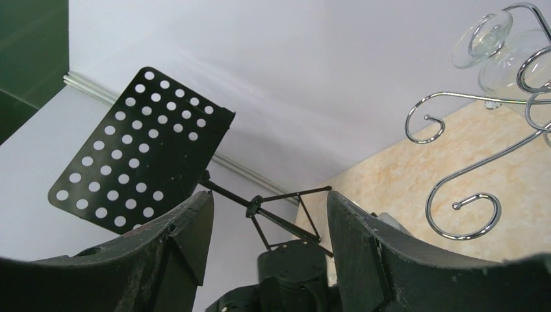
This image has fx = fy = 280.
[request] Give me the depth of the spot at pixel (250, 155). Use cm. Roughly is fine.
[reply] about 105 centimetres
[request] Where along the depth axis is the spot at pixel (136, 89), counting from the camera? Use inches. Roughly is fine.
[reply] about 27 inches
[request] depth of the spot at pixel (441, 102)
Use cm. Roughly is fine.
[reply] about 69 centimetres
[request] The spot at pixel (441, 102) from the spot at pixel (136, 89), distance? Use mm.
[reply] about 759 millimetres
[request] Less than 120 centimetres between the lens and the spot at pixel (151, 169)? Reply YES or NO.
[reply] YES
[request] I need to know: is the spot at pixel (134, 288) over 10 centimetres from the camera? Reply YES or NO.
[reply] NO
